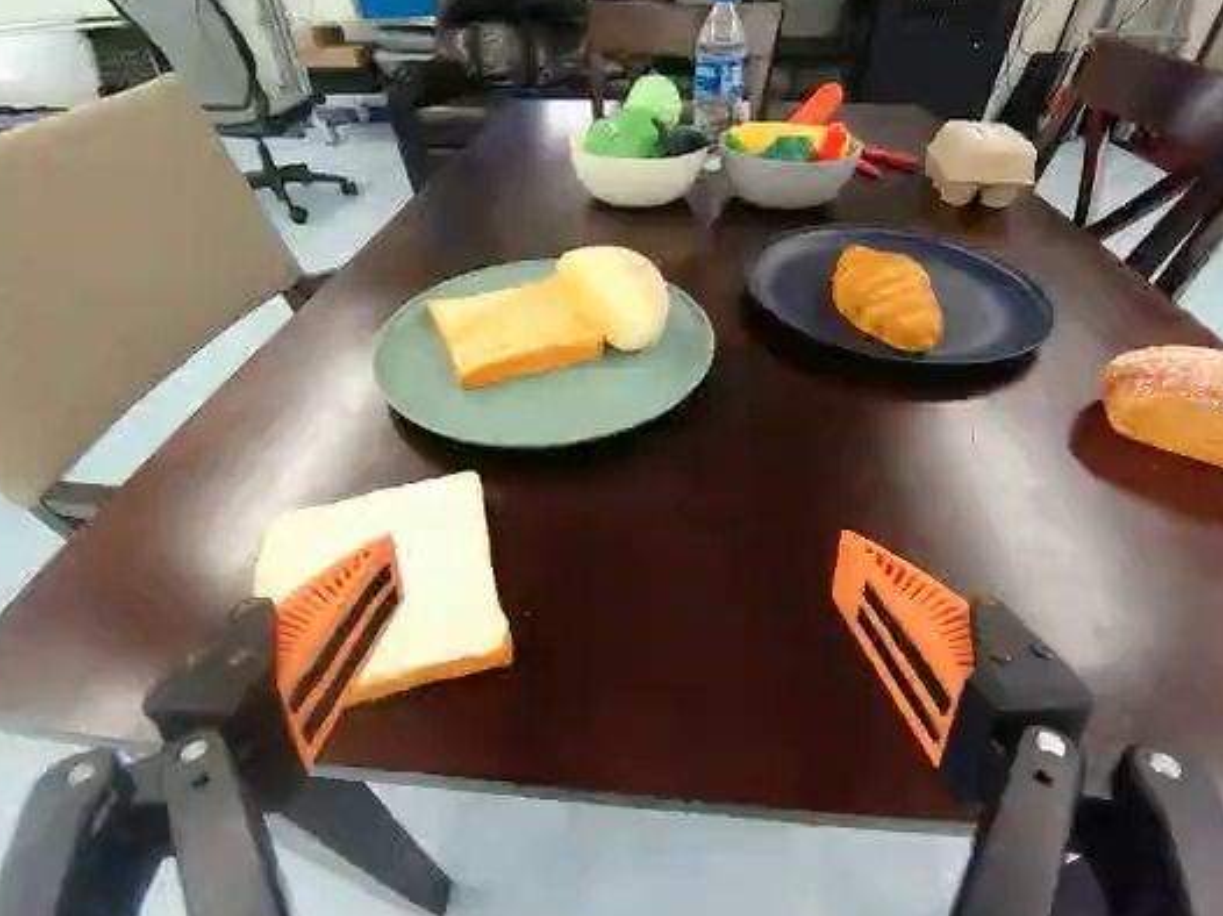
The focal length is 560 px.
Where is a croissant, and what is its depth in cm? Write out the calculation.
Pixel: (889, 296)
Edges: (830, 287), (939, 310)
Apparent span = √((939 − 830)² + (310 − 287)²) = 111 px
Physical span ≈ 9.0 cm
Distance from the camera = focal length × physical span ÷ apparent span = 560 × 9.0 ÷ 111 = 45.4 cm
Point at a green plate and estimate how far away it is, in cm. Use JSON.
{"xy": [549, 408], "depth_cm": 38.2}
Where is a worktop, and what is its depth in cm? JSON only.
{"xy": [738, 524], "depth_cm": 31.5}
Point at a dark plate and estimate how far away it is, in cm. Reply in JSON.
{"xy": [1014, 317], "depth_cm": 47.0}
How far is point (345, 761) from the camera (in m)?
0.23
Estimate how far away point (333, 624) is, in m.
0.14
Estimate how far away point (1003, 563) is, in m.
0.29
